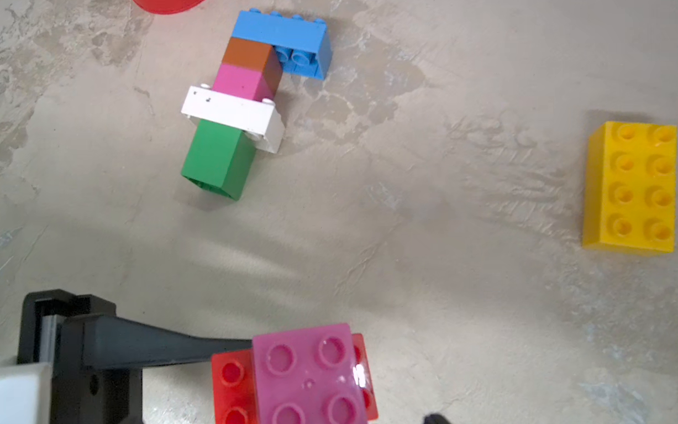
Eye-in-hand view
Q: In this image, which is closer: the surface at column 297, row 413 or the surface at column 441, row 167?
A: surface at column 297, row 413
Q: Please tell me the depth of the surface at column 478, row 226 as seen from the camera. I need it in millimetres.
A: 247
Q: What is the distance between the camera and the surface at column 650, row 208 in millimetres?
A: 221
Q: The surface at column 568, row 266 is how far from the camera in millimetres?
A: 238
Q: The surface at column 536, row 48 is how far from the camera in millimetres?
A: 270
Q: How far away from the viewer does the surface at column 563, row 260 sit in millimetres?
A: 239
